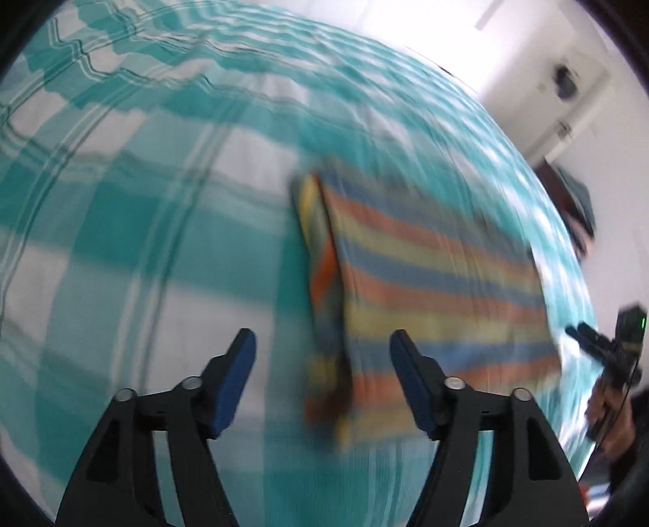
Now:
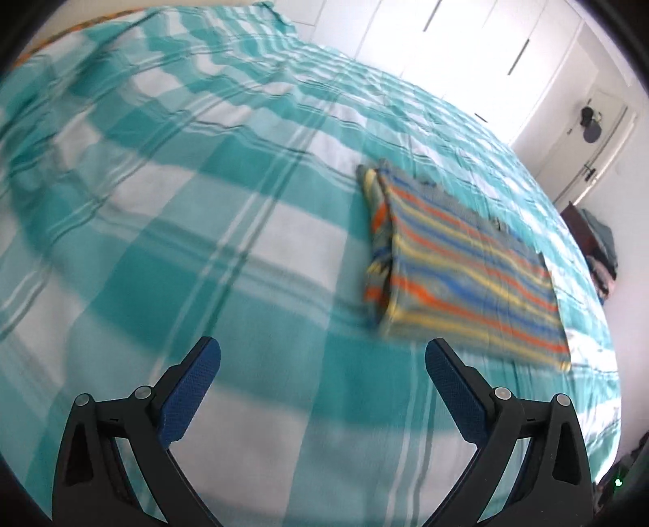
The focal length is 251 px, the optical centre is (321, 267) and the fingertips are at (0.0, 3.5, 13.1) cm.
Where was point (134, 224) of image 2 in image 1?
[30, 356]
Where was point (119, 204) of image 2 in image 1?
[13, 324]
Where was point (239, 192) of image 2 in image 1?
[117, 283]
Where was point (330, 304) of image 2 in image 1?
[261, 435]
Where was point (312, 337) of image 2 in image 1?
[245, 491]
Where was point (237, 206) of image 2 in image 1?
[118, 309]
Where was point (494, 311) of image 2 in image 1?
[480, 360]
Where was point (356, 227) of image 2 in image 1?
[288, 293]
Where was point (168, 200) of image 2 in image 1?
[49, 315]
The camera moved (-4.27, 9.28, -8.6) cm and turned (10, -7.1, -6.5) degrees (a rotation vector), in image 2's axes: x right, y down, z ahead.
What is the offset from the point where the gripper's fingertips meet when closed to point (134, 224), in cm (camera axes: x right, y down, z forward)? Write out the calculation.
Same point in image 1: (30, 356)
Lens distortion: too large to triangulate
Estimated depth ≈ 17.3 cm
Right of the camera ≈ -16.4 cm
Down from the camera ≈ -3.8 cm
From the fingertips = (right, down, depth) − fingertips = (-16.4, -3.8, 17.3) − (0.0, 3.5, 13.1) = (-16.4, -7.3, 4.2) cm
Between the fingers? no
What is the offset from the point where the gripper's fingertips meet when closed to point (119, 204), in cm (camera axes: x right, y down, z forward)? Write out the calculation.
Same point in image 1: (13, 324)
Lens distortion: too large to triangulate
Estimated depth ≈ 17.8 cm
Right of the camera ≈ -19.5 cm
Down from the camera ≈ -6.1 cm
From the fingertips = (right, down, depth) − fingertips = (-19.5, -6.1, 17.8) − (0.0, 3.5, 13.1) = (-19.5, -9.6, 4.7) cm
Between the fingers? no
